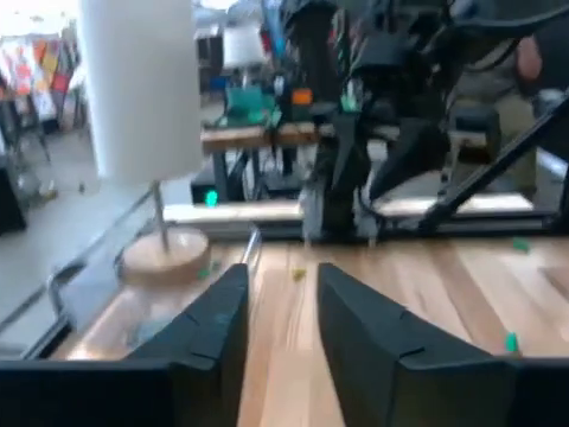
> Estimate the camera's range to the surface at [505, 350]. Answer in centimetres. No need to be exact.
44 centimetres
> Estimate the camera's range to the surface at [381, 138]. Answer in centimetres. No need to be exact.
39 centimetres
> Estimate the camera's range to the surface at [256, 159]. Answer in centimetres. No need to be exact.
281 centimetres
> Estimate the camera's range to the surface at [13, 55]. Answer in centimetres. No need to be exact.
435 centimetres
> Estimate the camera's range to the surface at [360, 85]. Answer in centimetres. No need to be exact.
38 centimetres
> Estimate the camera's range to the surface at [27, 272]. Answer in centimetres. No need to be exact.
246 centimetres
